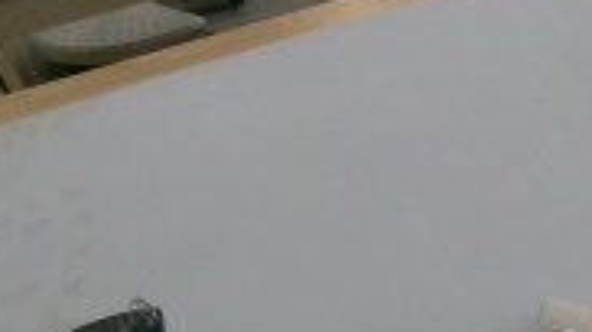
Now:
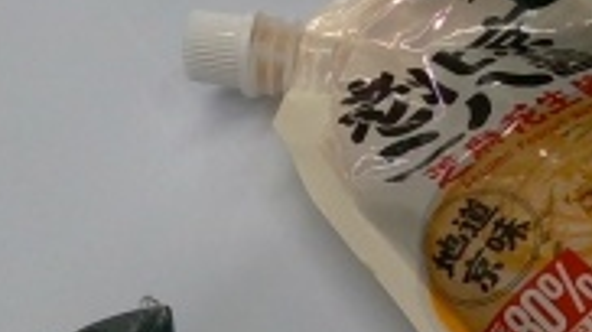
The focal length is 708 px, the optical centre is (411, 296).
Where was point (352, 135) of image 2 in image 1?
out of view
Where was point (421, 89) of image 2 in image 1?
out of view
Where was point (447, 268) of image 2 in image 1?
out of view
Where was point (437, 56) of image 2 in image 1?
out of view
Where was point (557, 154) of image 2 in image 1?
out of view
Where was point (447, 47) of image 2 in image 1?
out of view
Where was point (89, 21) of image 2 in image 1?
[421, 267]
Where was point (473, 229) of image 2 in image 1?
out of view
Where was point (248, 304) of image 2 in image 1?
out of view
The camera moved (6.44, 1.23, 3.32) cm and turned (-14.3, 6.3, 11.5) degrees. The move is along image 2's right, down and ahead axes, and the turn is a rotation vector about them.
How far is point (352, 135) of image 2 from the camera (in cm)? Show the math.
Same point in image 1: out of view, so can't triangulate
Depth by eye: about 16.2 cm
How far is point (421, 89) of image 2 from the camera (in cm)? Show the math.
Same point in image 1: out of view, so can't triangulate
Depth by eye: about 17.0 cm
